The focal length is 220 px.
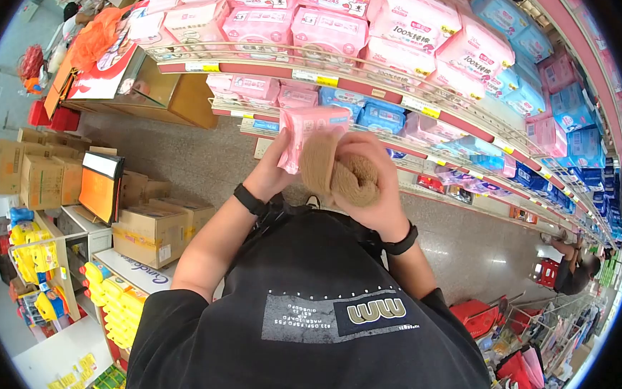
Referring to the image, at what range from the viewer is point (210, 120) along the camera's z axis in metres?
1.426

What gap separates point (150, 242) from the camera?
848mm

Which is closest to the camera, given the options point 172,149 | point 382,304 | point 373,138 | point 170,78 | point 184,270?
point 382,304

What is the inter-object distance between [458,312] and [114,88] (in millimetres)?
2663

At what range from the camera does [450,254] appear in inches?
61.68

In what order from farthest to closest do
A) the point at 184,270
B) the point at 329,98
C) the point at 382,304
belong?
the point at 329,98 → the point at 184,270 → the point at 382,304

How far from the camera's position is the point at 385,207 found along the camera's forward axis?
27.0 centimetres

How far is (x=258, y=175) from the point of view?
33.4 cm

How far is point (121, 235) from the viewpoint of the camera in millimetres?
864

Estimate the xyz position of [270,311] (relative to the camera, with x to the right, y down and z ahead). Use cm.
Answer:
(-3.9, 11.7, 19.5)

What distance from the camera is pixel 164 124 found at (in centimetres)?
148.1

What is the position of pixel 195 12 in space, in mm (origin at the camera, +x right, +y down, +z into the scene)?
(-167, -268, 206)

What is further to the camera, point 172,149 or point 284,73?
point 172,149

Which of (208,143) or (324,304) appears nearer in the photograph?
(324,304)

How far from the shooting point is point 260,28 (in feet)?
0.785

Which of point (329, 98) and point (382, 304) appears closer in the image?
point (382, 304)

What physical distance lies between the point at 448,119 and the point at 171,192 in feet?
5.790

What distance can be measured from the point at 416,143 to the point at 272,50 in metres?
0.501

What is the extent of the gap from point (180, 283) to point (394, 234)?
1.171 ft

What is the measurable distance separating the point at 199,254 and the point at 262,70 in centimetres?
33.7

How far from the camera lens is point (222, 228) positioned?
33.2 centimetres

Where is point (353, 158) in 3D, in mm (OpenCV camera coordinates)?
(46, -39, 237)

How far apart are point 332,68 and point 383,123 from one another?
294 millimetres
